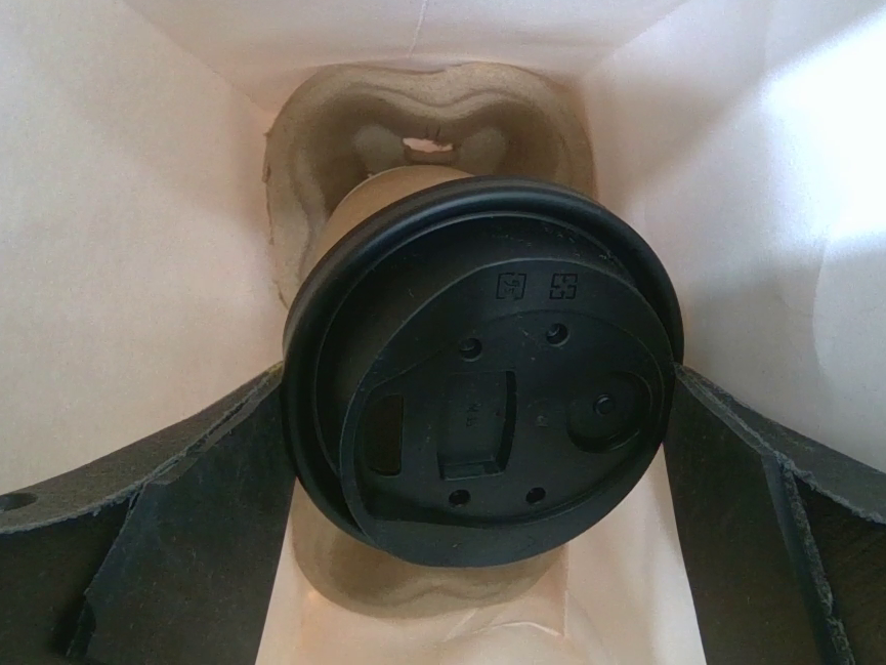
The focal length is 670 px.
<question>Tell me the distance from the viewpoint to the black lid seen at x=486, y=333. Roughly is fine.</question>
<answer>approximately 12 centimeters</answer>
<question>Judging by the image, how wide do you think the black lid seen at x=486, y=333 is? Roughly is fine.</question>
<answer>approximately 8 centimeters</answer>
